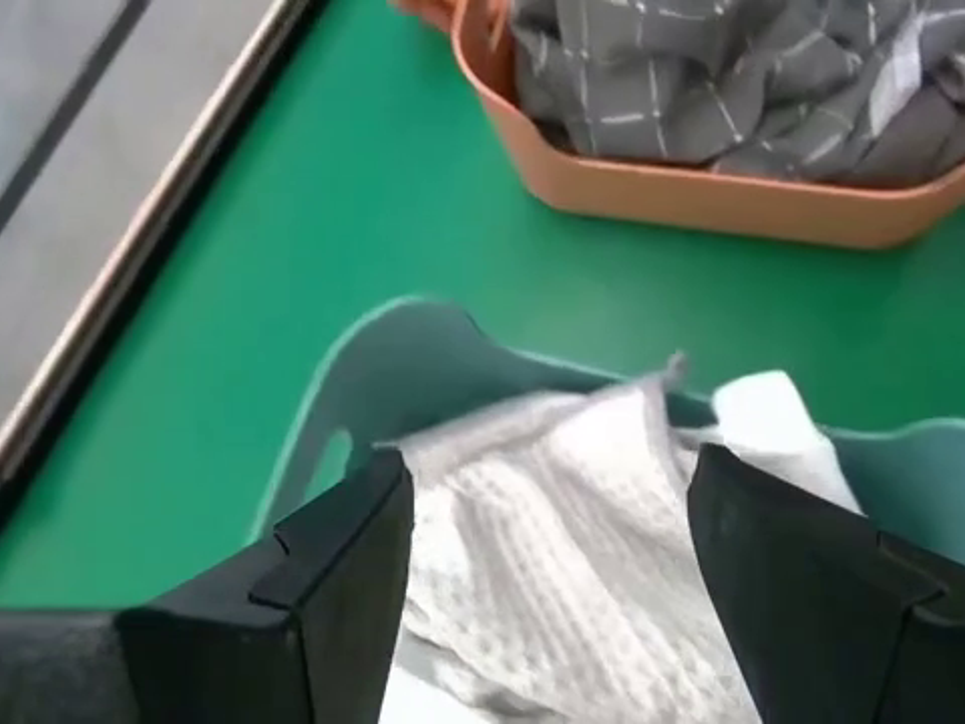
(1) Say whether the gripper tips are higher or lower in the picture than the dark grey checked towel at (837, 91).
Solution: In the picture, the gripper tips appear lower than the dark grey checked towel at (837, 91).
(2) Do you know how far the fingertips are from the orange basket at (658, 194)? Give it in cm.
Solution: It measures 26.8 cm.
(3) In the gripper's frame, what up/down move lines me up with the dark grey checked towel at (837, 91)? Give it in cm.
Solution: Move the gripper 7.5 cm up.
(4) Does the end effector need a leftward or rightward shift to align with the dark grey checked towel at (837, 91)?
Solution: From what I can see, right.
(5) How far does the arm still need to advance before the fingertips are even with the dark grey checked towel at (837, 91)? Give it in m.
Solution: Roughly 0.234 m.
